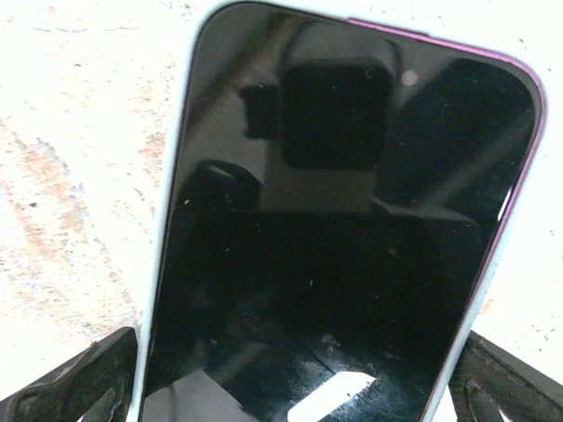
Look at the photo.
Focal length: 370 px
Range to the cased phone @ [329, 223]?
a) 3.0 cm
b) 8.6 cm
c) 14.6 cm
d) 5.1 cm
b

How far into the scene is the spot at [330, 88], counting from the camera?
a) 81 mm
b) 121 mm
a

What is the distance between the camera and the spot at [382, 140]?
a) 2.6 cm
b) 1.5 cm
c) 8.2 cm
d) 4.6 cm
c

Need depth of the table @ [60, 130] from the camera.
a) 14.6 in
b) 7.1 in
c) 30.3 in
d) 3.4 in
d

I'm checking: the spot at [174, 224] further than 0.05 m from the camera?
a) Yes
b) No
a

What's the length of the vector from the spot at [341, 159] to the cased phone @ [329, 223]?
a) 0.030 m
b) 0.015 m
b

